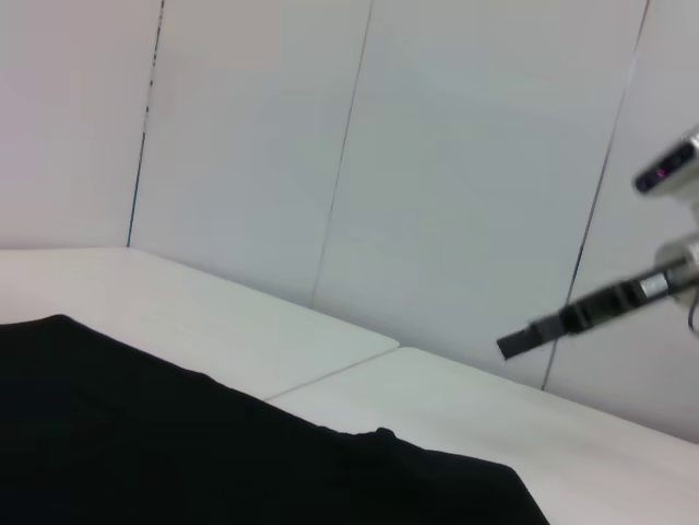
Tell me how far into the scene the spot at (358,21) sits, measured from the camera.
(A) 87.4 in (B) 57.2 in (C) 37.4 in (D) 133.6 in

(C)

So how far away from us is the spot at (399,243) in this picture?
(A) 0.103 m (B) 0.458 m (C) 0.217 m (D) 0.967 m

(D)

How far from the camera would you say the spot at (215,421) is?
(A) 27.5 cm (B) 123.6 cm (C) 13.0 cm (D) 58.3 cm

(D)

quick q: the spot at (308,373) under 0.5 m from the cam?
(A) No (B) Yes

(A)

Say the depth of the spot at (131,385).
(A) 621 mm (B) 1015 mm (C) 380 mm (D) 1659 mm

(A)

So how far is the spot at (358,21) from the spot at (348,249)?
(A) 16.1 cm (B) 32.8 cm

(B)

